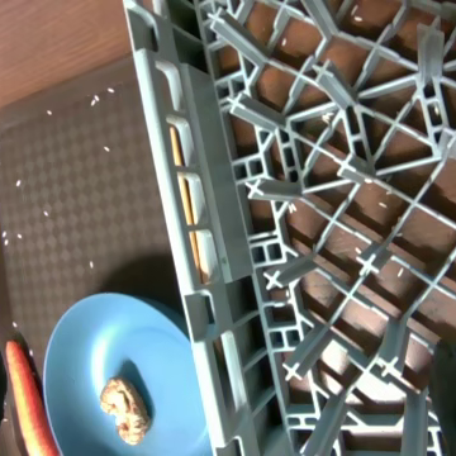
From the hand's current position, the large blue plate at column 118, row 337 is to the left.
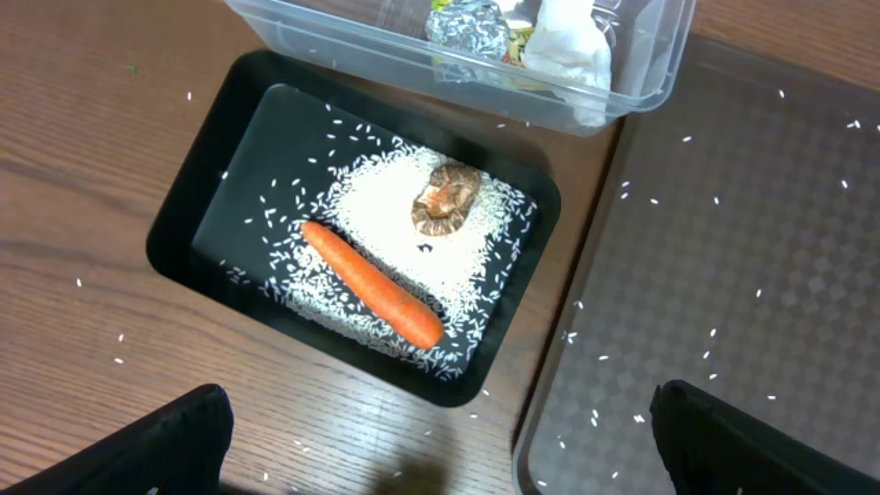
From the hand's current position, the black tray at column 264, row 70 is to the left.
